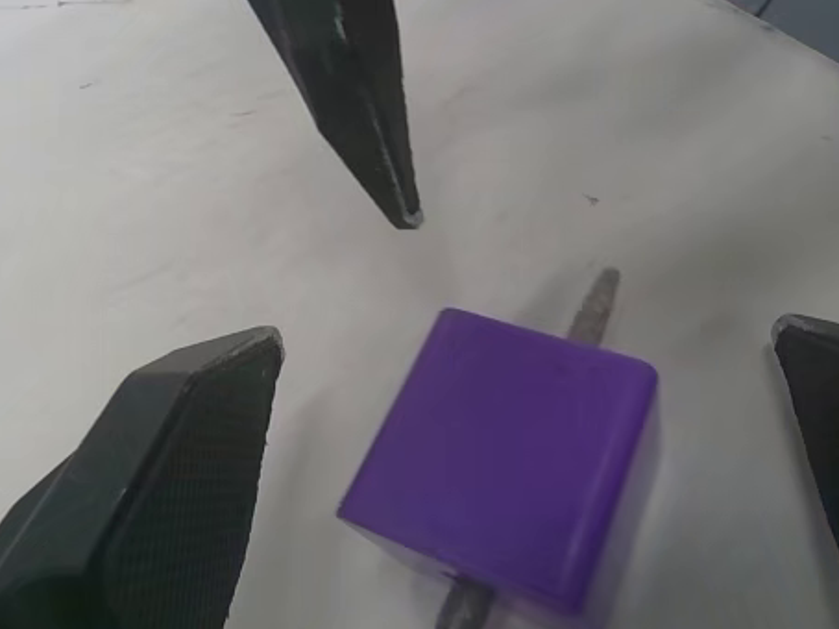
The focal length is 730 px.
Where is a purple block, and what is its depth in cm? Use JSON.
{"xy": [510, 468], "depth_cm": 8.1}
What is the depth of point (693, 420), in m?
0.105
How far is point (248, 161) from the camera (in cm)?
16.1
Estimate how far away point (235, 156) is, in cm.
16.4
